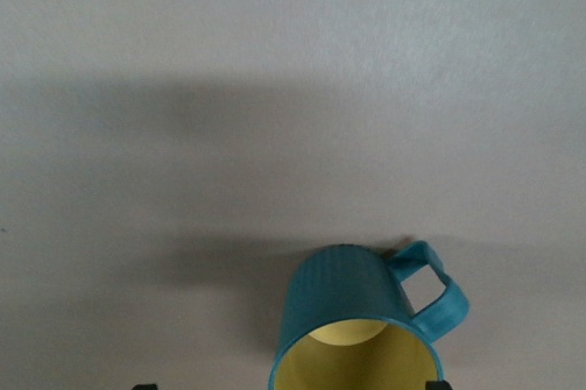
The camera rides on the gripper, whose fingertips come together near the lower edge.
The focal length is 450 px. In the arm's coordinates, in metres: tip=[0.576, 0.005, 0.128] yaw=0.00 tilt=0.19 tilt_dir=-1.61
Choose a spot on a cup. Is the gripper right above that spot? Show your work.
Cup: at (351, 349)
Where the gripper would land: (301, 312)
Error right in the image: about 0.029 m
Error up in the image: about -0.068 m
Image right, in the arm's axes = (cos(yaw), sin(yaw)) = (cos(0.00), sin(0.00)) = (1.000, 0.000)
Image up, in the arm's axes = (-sin(yaw), cos(yaw)) = (0.000, 1.000)
Move = error right * image right + error up * image up = 0.029 * (1.000, 0.000) + (-0.068) * (0.000, 1.000) = (0.029, -0.068) m
New position = tip + move = (0.576, 0.005) + (0.029, -0.068) = (0.605, -0.063) m
Distance to move = sqrt(0.029^2 + (-0.068)^2) = 0.074 m
Lined up (within 0.02 m)? 0.074 >= 0.02, so no
